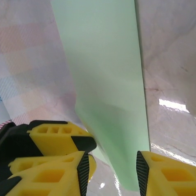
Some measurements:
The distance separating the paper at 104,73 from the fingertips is 7 cm.
